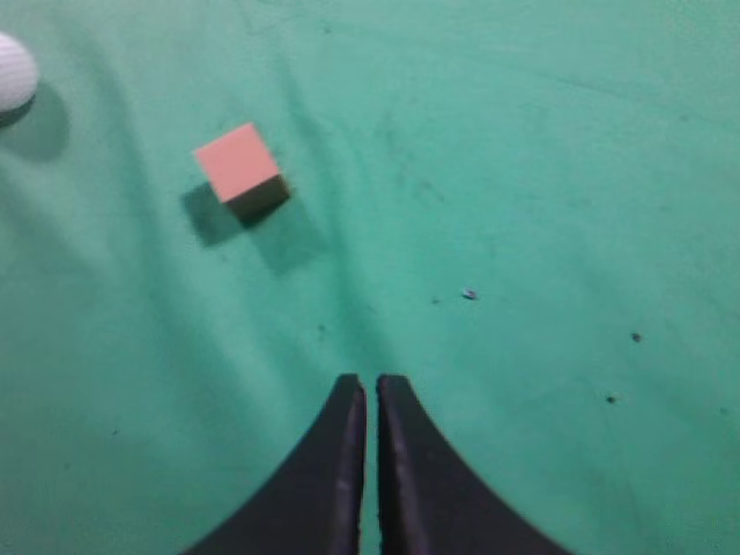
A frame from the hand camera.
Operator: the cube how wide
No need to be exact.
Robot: 3 cm
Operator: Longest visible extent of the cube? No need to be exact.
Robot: 5 cm
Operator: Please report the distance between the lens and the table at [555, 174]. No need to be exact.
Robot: 29 cm
